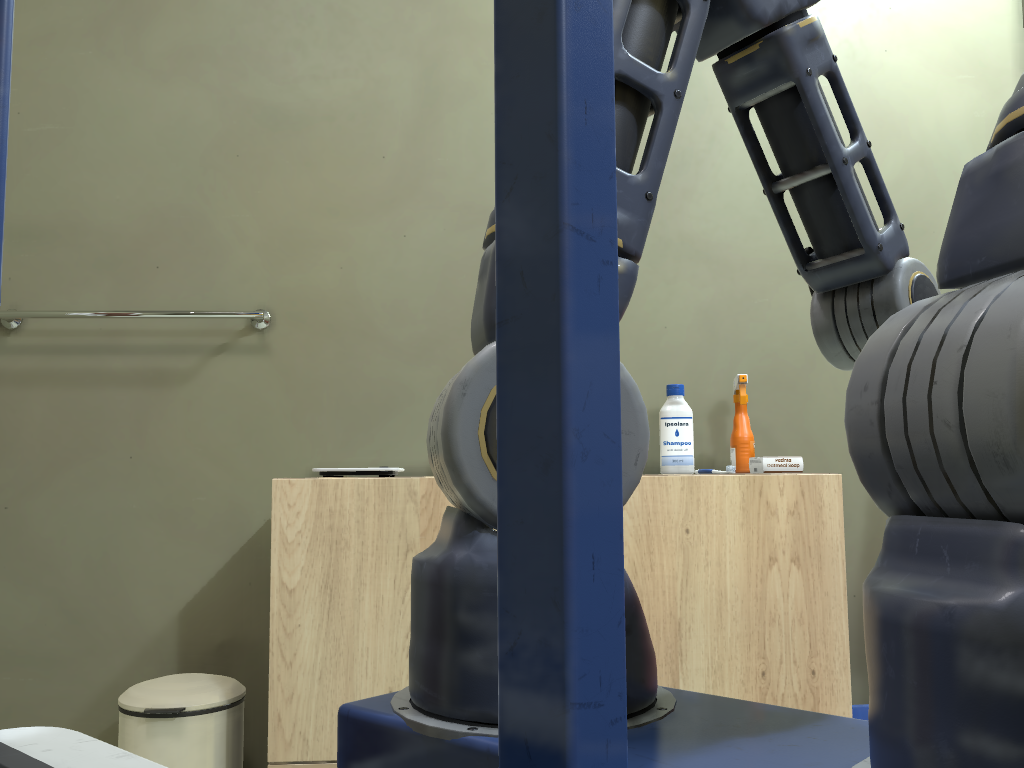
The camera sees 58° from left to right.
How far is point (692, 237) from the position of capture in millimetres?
2287

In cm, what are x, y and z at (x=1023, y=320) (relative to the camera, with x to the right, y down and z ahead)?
(17.3, -2.2, 31.6)

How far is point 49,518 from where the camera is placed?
2137 mm

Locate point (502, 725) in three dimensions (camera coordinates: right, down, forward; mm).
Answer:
(-3, 125, 341)

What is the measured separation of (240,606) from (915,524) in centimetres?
198.5

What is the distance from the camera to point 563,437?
1.090 feet

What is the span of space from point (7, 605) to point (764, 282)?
75.65 inches

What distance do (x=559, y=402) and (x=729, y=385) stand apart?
1.987m

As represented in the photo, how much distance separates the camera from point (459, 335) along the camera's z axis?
223.1 cm

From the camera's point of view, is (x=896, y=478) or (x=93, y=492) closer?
(x=896, y=478)

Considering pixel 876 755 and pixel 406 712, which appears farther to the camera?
pixel 406 712

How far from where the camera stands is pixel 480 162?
2.276 m

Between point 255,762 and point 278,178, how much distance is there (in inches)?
53.40

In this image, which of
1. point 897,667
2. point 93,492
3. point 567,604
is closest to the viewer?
point 567,604

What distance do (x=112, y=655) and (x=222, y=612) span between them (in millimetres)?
260

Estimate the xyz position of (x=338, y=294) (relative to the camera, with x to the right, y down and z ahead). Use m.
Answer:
(-0.414, -0.213, 2.225)

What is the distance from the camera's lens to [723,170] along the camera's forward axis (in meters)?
2.308

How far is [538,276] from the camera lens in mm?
345

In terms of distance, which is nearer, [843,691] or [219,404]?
[843,691]

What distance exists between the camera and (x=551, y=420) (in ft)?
1.102

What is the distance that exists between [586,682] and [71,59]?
237.4 centimetres

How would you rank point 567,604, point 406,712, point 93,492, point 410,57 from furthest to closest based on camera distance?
1. point 410,57
2. point 93,492
3. point 406,712
4. point 567,604

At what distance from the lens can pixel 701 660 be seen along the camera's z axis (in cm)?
176.8
